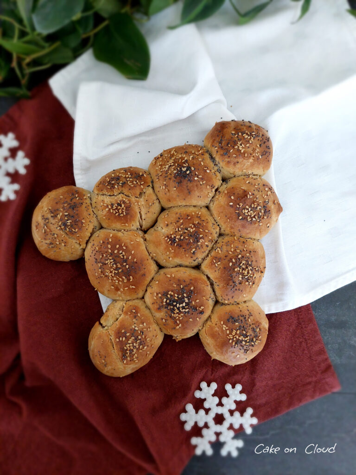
<question>Based on this photo, what's the distance between the white snowflake ornament at (210, 421) and the baked bun at (64, 223)?
A) 25.5 centimetres
B) 5.9 centimetres
C) 12.3 centimetres</question>
<answer>A</answer>
<question>Quick check: width of the baked bun at (64, 223)?
A) 7.7 centimetres
B) 12.2 centimetres
C) 30.2 centimetres
D) 19.1 centimetres</question>
<answer>A</answer>
<question>Quick one: is the green leaf at (123, 47) under 9.3 centimetres wide?
A) No
B) Yes</question>
<answer>B</answer>
<question>Does the white snowflake ornament at (210, 421) have a width larger than 3.6 centimetres?
A) No
B) Yes</question>
<answer>B</answer>
<question>Distance of the green leaf at (123, 47) from the lens?
A) 110.4 centimetres
B) 54.1 centimetres</question>
<answer>B</answer>
